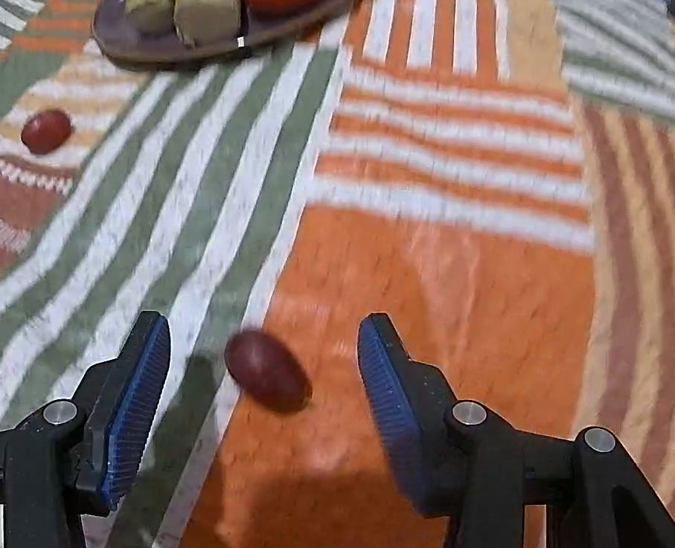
Input: How far away does the surface at <128, 39> sit from the point where this was shot?
A. 0.24 metres
B. 0.08 metres
C. 0.05 metres
D. 0.14 metres
Output: A
Input: From where the camera sits, does the surface at <222, 366> lie nearer than the surface at <299, 39>?
A. No
B. Yes
Output: B
Input: From the camera's viewpoint, is the surface at <187, 468> closer in than the surface at <646, 259>?
A. Yes
B. No
Output: A
Input: Let me know the depth of the surface at <42, 216>.
A. 0.09 metres
B. 0.61 metres
C. 0.32 metres
D. 0.17 metres
Output: D
Input: I want to know how far the surface at <360, 215> is from the surface at <42, 216>.
A. 0.24 metres
B. 0.14 metres
Output: B
Input: How much distance separates the camera from the surface at <360, 215>?
A. 0.26 metres
B. 0.17 metres
Output: B
Input: Distance from the surface at <187, 468> to the surface at <646, 259>?
A. 0.18 metres
B. 0.09 metres
Output: A
